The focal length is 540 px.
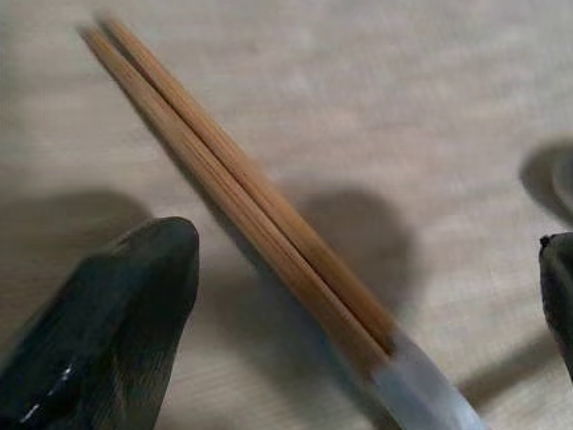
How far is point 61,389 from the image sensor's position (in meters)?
0.060

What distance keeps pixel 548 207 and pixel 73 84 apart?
14.2 cm

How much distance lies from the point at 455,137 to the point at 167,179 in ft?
0.292

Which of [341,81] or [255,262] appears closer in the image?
[255,262]

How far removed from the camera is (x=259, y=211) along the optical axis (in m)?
0.132

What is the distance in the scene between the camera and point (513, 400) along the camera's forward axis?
0.411 ft

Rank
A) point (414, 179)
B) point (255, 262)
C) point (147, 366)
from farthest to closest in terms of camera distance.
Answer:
point (414, 179), point (255, 262), point (147, 366)

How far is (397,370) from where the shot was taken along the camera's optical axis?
10.7 cm

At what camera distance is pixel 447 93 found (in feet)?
0.570

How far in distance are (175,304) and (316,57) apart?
0.108m

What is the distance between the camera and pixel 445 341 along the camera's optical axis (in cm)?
13.1

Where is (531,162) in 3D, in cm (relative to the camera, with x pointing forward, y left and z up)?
(16.5, -7.8, 1.7)

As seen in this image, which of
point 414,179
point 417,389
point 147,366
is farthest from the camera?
point 414,179

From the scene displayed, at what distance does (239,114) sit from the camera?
0.506 ft

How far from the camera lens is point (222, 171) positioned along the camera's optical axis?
13.8cm

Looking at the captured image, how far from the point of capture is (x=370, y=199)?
5.84 inches

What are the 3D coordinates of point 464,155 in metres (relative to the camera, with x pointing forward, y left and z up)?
(0.162, -0.055, 0.018)

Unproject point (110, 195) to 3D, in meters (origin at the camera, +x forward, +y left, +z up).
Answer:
(0.134, 0.043, 0.005)

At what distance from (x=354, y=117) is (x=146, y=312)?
104mm

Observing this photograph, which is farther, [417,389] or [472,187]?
[472,187]

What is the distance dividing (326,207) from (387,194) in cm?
1.9

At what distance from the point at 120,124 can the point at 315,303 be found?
7.2 centimetres

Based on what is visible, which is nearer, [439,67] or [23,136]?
[23,136]
